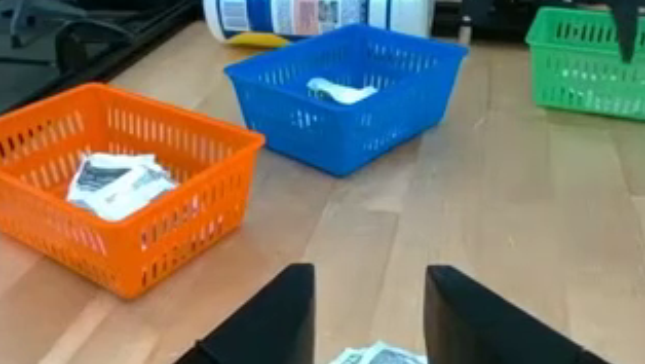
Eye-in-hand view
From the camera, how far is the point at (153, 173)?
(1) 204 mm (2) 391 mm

(2)

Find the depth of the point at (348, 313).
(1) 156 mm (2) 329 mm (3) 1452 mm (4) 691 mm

(2)

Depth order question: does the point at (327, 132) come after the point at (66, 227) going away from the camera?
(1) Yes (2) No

(1)

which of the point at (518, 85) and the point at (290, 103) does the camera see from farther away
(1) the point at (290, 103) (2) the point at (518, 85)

(2)

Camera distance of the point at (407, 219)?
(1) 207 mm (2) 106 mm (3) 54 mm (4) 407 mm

(4)

